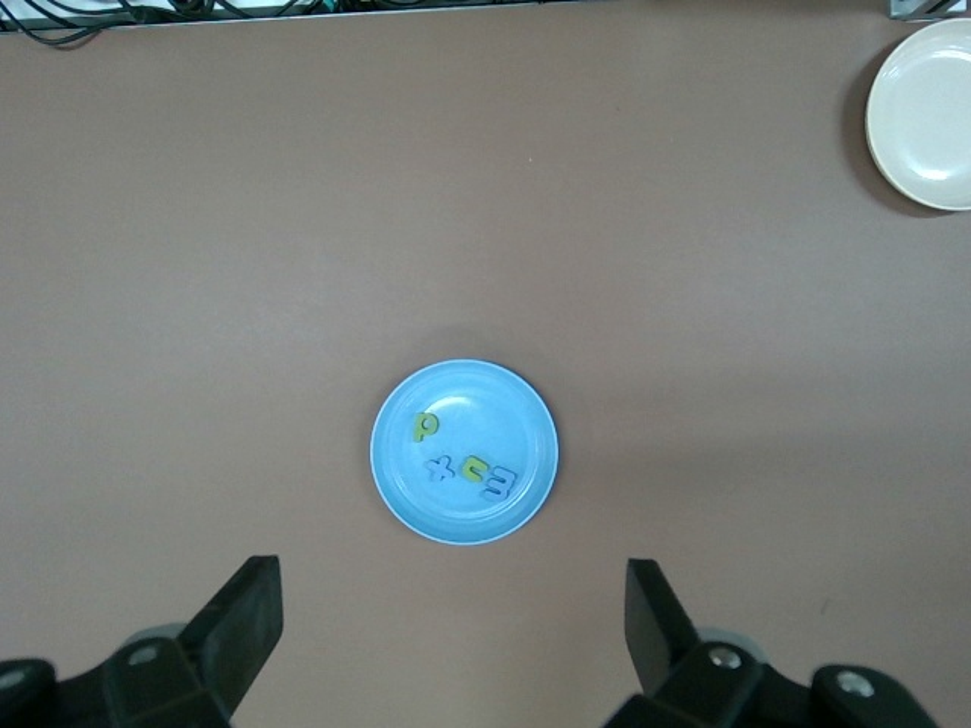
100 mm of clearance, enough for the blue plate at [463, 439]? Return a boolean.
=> False
